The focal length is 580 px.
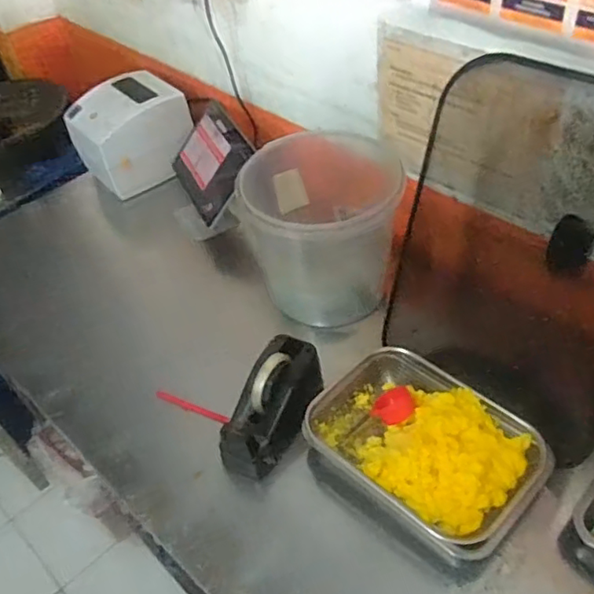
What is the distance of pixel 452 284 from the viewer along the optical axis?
0.95 meters

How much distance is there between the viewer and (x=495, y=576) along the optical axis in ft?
2.20

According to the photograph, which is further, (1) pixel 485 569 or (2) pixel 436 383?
(2) pixel 436 383

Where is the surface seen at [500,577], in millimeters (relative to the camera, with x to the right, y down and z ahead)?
(249, 343, 669)

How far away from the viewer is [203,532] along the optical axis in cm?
76.4

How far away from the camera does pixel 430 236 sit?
37.69 inches

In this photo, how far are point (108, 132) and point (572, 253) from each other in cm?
87.7

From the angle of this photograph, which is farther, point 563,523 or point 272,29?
point 272,29

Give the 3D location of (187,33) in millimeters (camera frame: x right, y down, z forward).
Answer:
(-211, -504, 1224)

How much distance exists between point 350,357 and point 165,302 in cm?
90.7

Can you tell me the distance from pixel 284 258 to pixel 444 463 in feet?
1.38

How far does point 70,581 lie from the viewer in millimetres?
1497

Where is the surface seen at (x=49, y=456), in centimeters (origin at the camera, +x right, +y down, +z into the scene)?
(-55.7, 36.4, 129.6)

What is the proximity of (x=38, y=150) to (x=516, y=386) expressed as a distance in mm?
1174

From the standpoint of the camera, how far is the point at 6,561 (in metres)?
1.52

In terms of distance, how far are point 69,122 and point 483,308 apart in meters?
0.92

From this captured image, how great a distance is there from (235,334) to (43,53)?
888mm

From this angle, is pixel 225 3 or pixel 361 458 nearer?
pixel 361 458

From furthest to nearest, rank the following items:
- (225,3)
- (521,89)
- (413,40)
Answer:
(225,3)
(413,40)
(521,89)

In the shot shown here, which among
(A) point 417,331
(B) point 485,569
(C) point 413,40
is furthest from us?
(A) point 417,331

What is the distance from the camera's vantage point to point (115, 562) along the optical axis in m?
1.49

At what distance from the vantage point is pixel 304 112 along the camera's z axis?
1.08 meters

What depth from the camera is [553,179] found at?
810 mm
